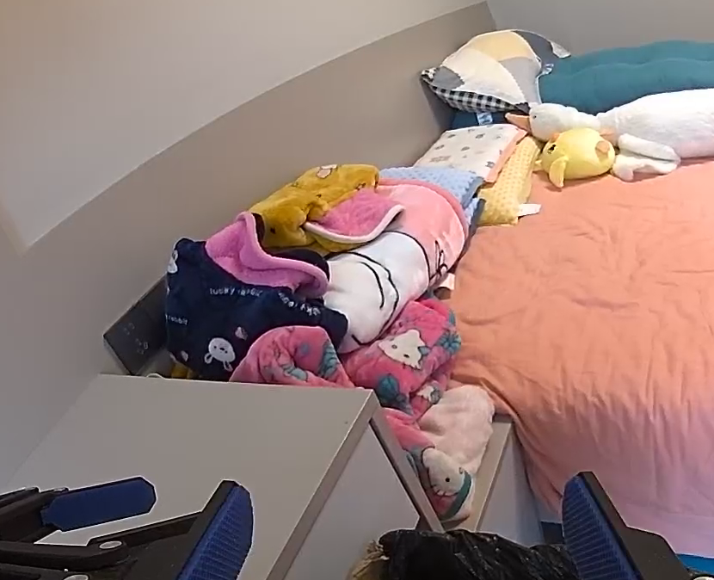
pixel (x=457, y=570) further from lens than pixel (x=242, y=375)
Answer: nope
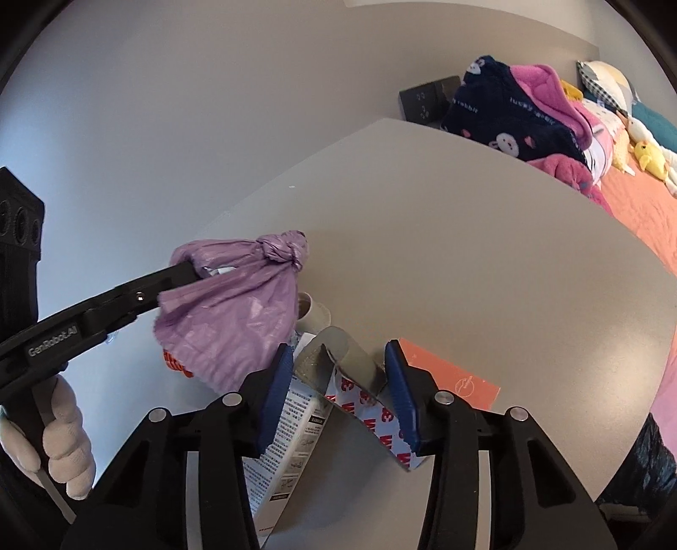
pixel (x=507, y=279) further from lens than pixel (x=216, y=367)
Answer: yep
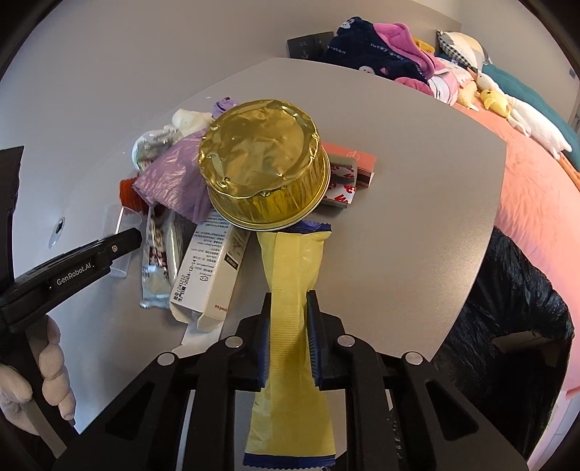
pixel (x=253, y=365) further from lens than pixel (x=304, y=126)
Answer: nope
